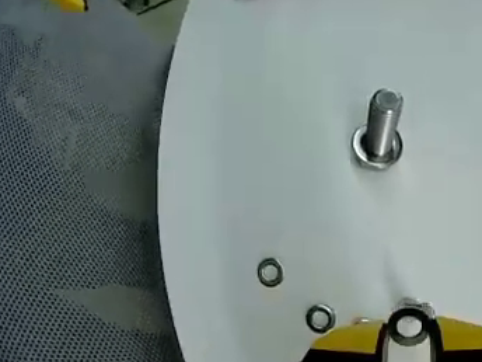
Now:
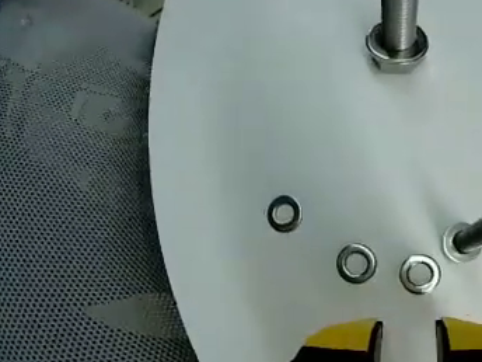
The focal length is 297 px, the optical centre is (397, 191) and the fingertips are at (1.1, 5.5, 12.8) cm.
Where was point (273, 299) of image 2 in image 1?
[255, 336]
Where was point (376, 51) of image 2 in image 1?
[358, 151]
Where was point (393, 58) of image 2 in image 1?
[371, 160]
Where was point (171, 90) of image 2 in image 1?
[181, 134]
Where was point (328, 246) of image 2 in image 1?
[300, 303]
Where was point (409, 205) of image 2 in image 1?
[372, 280]
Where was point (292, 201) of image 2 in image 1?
[277, 263]
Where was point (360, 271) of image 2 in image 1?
[323, 325]
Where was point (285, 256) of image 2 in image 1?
[267, 306]
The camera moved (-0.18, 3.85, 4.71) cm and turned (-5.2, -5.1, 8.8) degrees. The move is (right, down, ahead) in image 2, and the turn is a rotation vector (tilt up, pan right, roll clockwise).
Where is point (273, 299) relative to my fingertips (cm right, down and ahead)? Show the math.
In image 1: (255, 336)
Lens distortion: too large to triangulate
Estimated depth ≈ 13.7 cm
Right of the camera ≈ -6.4 cm
Down from the camera ≈ 5.6 cm
From the fingertips = (right, down, depth) - fingertips = (-6.4, 5.6, 13.7) - (1.1, 5.5, 12.8) = (-7.5, 0.1, 0.9) cm
Between the fingers? no
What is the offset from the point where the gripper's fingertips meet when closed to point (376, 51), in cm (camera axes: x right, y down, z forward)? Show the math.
In image 1: (358, 151)
Lens distortion: too large to triangulate
Estimated depth ≈ 16.2 cm
Right of the camera ≈ -1.2 cm
Down from the camera ≈ -8.3 cm
From the fingertips = (right, down, depth) - fingertips = (-1.2, -8.3, 16.2) - (1.1, 5.5, 12.8) = (-2.3, -13.8, 3.4) cm
Between the fingers? no
